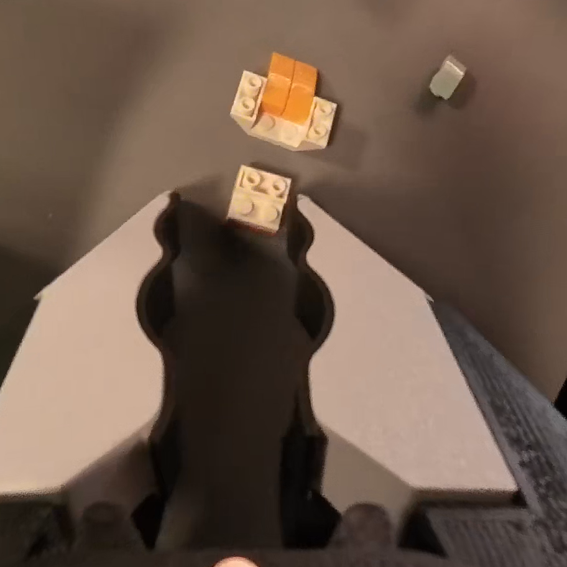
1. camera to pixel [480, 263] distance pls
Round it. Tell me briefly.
It's roughly 7 in from the lens.
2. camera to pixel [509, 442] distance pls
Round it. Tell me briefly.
It's roughly 3 in from the lens.
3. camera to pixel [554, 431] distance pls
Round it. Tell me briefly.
It's roughly 3 in from the lens.
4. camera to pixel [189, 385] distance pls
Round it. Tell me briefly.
It's roughly 6 in from the lens.
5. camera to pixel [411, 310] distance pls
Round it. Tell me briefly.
It's roughly 4 in from the lens.
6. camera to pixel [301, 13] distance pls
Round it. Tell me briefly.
It's roughly 7 in from the lens.
